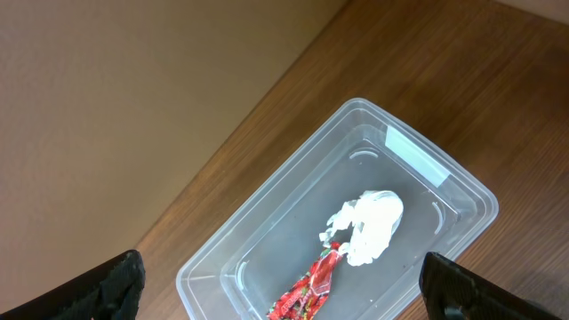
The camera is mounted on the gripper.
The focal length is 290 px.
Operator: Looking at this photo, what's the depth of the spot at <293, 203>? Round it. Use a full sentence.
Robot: The spot at <293, 203> has a depth from the camera of 43 centimeters.
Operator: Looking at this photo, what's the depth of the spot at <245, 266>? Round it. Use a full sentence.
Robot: The spot at <245, 266> has a depth from the camera of 42 centimeters.
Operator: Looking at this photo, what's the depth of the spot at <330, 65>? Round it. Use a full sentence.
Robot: The spot at <330, 65> has a depth from the camera of 48 centimeters.
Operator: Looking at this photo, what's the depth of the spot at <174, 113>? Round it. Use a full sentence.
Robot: The spot at <174, 113> has a depth from the camera of 40 centimeters.
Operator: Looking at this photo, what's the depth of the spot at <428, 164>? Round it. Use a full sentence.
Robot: The spot at <428, 164> has a depth from the camera of 32 centimeters.
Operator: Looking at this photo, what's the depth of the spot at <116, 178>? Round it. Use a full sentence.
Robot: The spot at <116, 178> has a depth from the camera of 40 centimeters.
